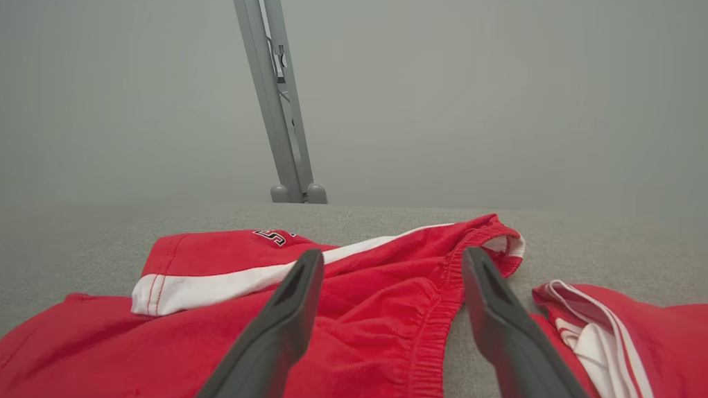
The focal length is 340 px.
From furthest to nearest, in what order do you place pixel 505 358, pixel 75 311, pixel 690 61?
pixel 690 61, pixel 75 311, pixel 505 358

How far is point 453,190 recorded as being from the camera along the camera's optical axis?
2.103 feet

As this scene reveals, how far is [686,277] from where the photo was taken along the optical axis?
236 mm

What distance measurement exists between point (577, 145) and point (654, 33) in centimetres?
18.9

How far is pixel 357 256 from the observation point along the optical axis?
238mm

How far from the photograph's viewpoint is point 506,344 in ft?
0.223

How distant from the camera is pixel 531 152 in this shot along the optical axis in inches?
22.26

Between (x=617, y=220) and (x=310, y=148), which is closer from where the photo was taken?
(x=617, y=220)

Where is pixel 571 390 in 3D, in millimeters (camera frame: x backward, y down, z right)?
(-55, 34, 38)

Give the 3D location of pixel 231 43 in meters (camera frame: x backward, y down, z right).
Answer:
(-0.591, -0.265, -0.208)

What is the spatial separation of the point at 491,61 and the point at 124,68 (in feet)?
2.173

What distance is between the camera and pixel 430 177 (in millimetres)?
640

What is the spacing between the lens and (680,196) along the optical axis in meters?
0.533

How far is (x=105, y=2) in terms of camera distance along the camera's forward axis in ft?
1.973

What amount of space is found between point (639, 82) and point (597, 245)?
0.360 metres

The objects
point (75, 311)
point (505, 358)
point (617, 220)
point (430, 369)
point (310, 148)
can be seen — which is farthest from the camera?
point (310, 148)

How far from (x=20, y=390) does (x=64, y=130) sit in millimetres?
768

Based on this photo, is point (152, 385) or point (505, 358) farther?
point (152, 385)

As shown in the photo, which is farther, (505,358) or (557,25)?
(557,25)

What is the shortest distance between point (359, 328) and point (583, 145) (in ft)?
1.804

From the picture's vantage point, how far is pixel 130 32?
62.2 cm

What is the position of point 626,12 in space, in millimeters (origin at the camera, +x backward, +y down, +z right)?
(-428, -262, 380)

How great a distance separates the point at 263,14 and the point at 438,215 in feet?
1.477
